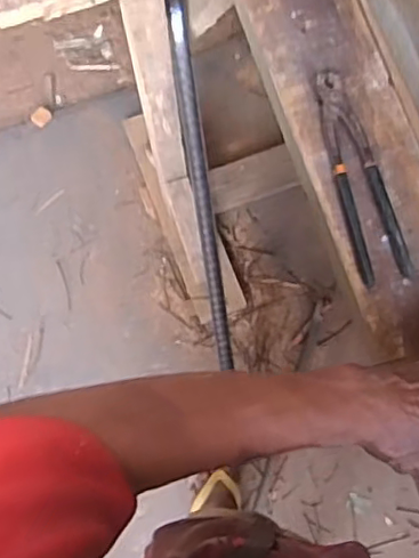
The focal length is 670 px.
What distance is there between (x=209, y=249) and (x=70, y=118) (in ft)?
2.402

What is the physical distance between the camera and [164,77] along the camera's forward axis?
3.420 ft

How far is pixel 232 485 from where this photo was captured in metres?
1.357

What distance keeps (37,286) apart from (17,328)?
103mm

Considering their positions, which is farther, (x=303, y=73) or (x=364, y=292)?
(x=303, y=73)

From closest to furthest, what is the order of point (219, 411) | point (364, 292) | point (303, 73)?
1. point (219, 411)
2. point (364, 292)
3. point (303, 73)

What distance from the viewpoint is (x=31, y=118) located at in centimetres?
168.7

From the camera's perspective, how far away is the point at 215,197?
1496 mm

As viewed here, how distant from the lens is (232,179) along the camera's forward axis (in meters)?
1.482

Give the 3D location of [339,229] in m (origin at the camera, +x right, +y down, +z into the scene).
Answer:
(0.127, -0.047, 0.645)

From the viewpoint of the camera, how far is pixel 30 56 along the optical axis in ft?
5.872

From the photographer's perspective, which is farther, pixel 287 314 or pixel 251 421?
pixel 287 314

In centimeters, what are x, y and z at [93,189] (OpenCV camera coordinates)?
(-27.3, -20.7, 162.4)

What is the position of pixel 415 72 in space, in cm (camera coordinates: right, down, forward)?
(20.6, -20.6, 66.9)

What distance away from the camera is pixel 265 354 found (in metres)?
1.478

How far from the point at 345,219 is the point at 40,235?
109.4cm

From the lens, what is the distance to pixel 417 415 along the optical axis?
18.47 inches

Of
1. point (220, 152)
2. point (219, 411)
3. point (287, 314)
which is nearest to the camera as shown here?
point (219, 411)

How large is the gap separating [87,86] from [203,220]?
0.778 m

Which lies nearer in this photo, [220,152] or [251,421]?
[251,421]

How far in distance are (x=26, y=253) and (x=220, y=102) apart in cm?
58.0

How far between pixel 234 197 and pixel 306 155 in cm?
83.0

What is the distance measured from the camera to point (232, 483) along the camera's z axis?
4.454 feet
